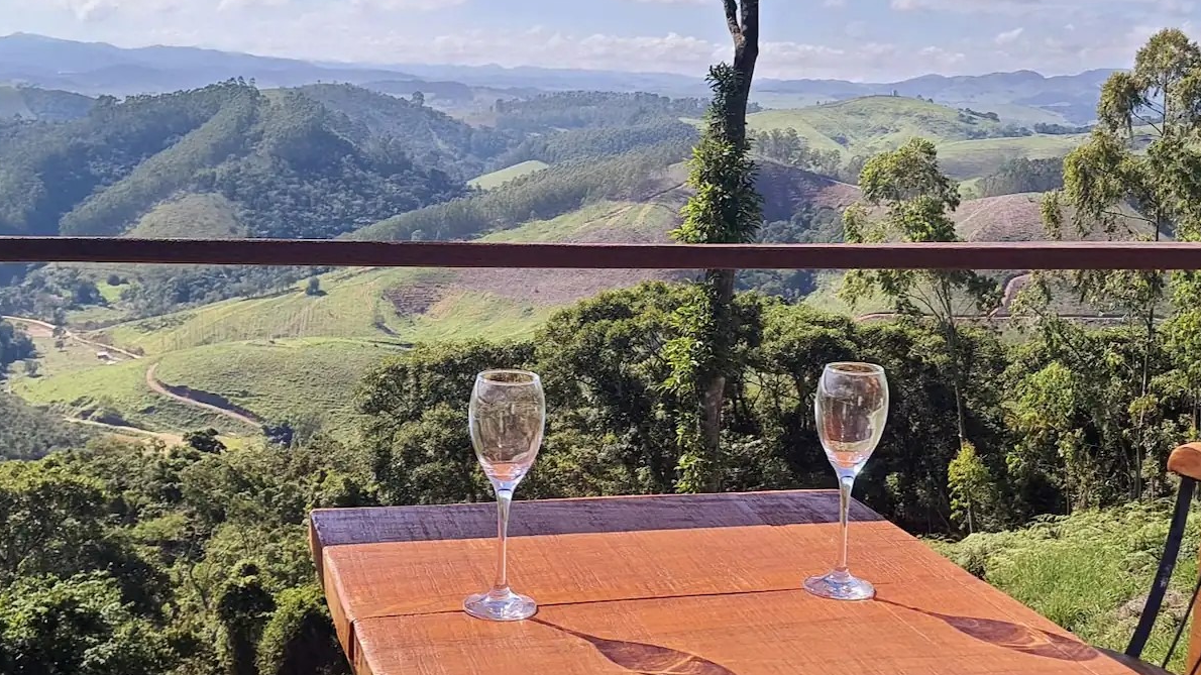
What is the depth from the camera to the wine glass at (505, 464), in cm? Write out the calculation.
Edge pixels: (508, 369), (503, 620)
Real size parallel to the image plane ≈ 23.8 cm
Apparent size = √((508 − 503)² + (620 − 369)²) = 251 px
Focal length ≈ 1280 px
Distance from the camera = focal length × real size / apparent size = 1280 × 23.8 / 251 = 121.4 cm
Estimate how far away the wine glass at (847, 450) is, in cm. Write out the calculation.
Edge pixels: (854, 362), (841, 601)
Real size parallel to the image plane ≈ 24.7 cm
Apparent size = √((854 − 841)² + (601 − 362)²) = 239 px
Distance from the camera = focal length × real size / apparent size = 1280 × 24.7 / 239 = 132.3 cm
